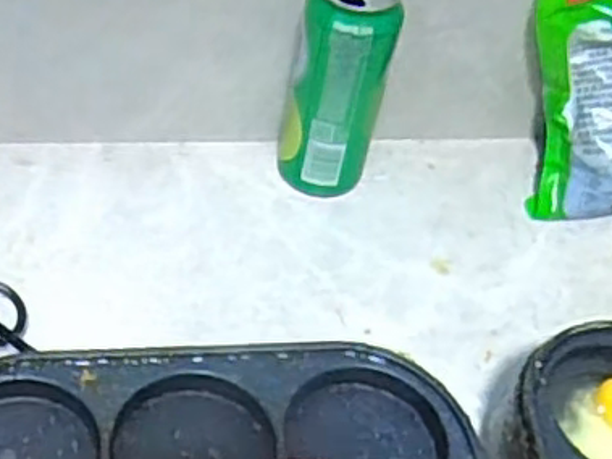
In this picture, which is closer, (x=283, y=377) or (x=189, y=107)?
(x=283, y=377)

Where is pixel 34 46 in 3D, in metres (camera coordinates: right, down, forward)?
(-0.193, -0.131, 0.630)

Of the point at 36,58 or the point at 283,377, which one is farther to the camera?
the point at 36,58

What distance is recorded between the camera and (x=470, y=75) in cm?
69.5

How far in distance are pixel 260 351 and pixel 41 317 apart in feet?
0.58

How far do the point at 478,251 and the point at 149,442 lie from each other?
1.008 ft

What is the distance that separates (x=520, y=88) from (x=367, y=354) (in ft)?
1.06

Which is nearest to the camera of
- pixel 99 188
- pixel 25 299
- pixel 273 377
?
pixel 273 377

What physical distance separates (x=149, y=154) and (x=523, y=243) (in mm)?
290

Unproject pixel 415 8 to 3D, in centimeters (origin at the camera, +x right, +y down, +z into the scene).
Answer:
(7.9, -16.0, 66.6)

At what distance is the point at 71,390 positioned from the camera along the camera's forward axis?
1.547ft

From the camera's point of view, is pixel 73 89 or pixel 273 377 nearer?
pixel 273 377

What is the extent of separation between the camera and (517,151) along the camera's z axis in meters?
0.77

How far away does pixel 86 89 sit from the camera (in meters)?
0.67

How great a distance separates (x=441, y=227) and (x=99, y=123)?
0.27m

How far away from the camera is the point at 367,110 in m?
0.65

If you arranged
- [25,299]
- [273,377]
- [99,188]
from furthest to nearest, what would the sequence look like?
1. [99,188]
2. [25,299]
3. [273,377]

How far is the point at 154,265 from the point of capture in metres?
0.62

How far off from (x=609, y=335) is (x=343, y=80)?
0.23 metres

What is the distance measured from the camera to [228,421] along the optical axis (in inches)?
19.47

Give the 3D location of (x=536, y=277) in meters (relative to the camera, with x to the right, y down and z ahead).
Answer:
(0.164, 0.034, 0.670)

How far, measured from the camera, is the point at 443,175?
0.74m

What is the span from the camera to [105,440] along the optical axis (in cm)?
45.5
